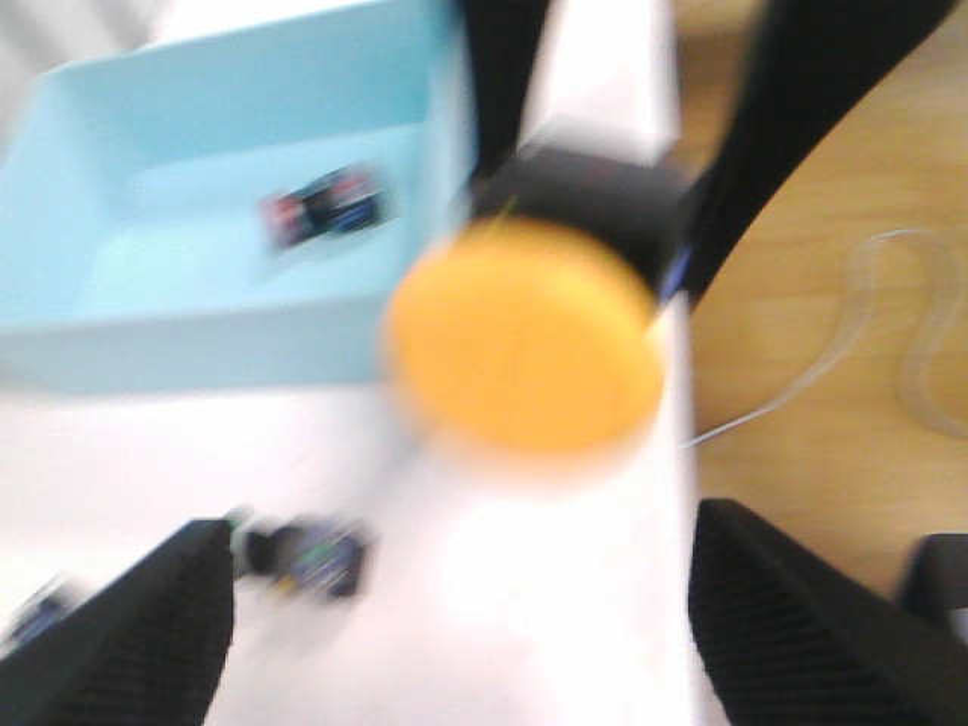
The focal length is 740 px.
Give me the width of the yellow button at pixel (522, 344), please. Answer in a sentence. Width-wise, the yellow button at pixel (522, 344) comes in at 3 centimetres.
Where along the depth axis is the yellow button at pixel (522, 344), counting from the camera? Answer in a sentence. The distance from the camera to the yellow button at pixel (522, 344) is 9 centimetres.
